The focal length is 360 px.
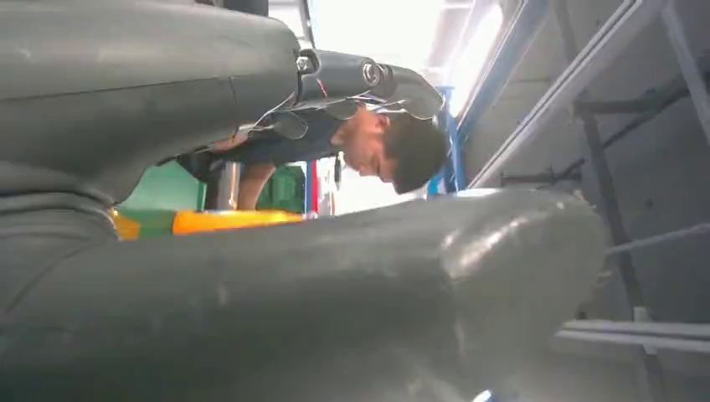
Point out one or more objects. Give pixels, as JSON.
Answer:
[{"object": "person", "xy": [393, 146]}]

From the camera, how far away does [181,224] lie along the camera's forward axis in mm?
749
